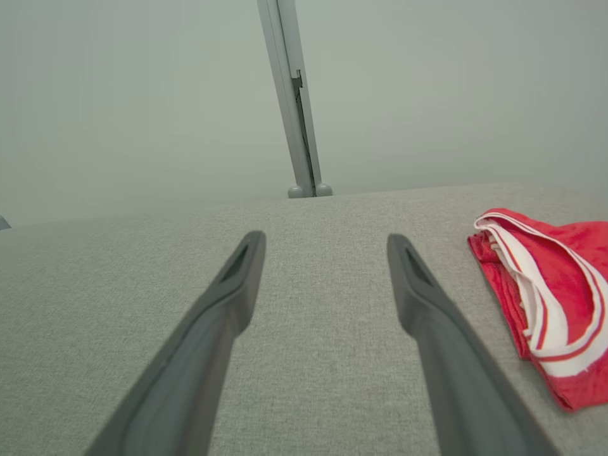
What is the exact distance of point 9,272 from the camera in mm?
430

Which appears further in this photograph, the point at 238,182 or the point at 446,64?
the point at 238,182

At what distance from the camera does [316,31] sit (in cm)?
57.3

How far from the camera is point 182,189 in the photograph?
0.829 m

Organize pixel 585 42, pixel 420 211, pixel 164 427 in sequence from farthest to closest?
pixel 585 42 > pixel 420 211 > pixel 164 427

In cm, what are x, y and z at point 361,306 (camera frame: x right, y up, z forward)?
(5.0, -6.8, 26.6)

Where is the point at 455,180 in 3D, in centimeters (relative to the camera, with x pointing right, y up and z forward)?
(35.0, 11.0, 69.0)

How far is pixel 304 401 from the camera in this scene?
0.695 feet

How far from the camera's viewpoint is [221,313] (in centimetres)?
7.6

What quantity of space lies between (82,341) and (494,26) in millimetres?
744

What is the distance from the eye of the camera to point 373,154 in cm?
69.0

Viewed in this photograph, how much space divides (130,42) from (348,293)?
694 mm

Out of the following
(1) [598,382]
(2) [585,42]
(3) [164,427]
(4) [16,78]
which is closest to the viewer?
(3) [164,427]

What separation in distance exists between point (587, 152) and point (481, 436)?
2.685 ft

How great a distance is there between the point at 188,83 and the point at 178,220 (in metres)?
0.362

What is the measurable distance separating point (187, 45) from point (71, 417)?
64.5 centimetres

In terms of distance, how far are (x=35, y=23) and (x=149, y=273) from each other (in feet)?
2.235

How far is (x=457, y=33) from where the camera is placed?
1.742ft

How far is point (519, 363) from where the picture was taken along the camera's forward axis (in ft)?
0.667

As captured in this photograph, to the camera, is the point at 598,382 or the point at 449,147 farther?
the point at 449,147

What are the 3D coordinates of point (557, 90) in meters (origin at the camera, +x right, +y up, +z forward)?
(0.491, 0.268, 0.548)

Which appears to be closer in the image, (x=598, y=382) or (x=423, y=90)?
(x=598, y=382)

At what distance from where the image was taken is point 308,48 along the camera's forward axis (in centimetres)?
59.4
